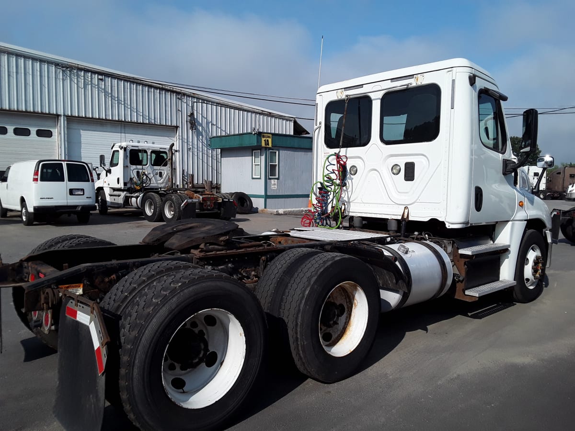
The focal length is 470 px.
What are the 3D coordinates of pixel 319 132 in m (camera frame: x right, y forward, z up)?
(0.47, 6.94, 1.22)

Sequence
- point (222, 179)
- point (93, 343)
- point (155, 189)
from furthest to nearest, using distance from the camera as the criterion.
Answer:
point (222, 179)
point (155, 189)
point (93, 343)

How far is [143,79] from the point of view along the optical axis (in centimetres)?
2436

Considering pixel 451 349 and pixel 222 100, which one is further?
pixel 222 100

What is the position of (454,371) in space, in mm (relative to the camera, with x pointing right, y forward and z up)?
(1567, 4449, -1464)

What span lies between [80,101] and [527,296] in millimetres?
21509

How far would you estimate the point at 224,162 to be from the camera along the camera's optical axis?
2500 centimetres

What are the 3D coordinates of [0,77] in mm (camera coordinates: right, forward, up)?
(-12186, 20141, 5874)

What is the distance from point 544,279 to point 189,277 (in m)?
7.78

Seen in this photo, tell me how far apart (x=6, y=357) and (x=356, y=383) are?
333 cm

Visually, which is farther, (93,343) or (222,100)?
(222,100)

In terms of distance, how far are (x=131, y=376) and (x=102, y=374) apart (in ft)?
0.58

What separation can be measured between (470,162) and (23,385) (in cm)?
513

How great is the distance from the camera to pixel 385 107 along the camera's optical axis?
6188mm

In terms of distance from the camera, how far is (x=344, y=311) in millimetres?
4324

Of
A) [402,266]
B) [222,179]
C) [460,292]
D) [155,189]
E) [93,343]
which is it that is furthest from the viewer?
[222,179]

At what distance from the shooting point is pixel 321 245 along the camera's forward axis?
4750mm

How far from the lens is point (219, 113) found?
1084 inches

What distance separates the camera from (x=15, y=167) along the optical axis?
53.8 ft

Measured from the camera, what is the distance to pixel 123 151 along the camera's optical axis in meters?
19.2

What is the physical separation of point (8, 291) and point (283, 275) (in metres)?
5.10

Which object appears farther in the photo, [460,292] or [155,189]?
[155,189]

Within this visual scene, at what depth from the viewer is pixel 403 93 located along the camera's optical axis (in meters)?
6.03
